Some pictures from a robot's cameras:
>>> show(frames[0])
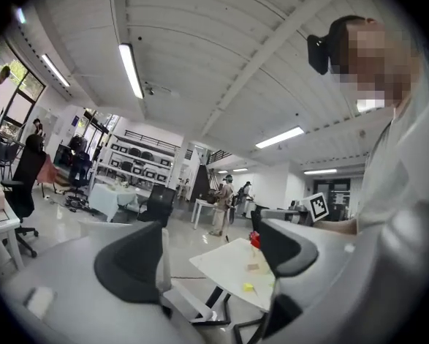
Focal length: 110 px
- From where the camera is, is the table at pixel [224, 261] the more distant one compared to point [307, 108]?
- nope
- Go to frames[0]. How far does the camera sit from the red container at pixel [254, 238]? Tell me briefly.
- I'd say 0.62 meters.
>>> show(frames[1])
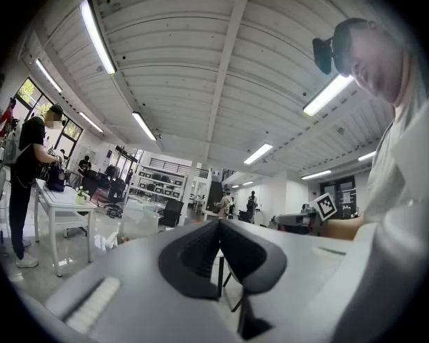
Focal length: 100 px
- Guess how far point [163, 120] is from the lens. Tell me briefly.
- Somewhere near 2.47 meters.
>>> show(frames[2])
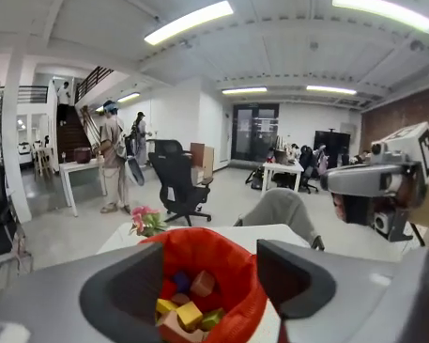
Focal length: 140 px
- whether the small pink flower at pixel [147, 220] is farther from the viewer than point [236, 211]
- nope
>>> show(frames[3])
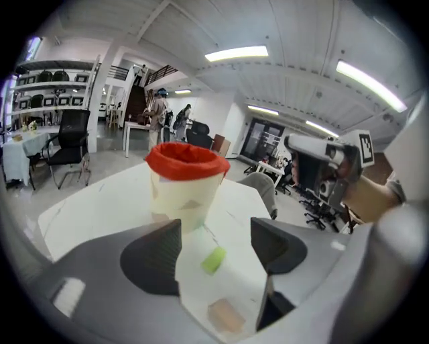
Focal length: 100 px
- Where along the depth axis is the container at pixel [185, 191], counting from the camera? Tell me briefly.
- About 0.18 meters from the camera.
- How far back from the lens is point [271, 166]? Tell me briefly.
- 2.21 meters.
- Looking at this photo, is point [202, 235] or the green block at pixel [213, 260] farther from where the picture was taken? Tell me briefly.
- Looks like point [202, 235].
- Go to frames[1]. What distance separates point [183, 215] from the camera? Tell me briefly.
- Point [183, 215] sits about 3.73 meters away.
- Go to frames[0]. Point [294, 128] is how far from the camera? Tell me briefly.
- Depth: 1.62 meters.
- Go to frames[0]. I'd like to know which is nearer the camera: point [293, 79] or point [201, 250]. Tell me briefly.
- Point [293, 79] is the nearer one.
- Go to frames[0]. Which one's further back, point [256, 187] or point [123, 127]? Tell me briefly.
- point [123, 127]
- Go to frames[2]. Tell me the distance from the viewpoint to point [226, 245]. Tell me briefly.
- About 0.19 meters from the camera.
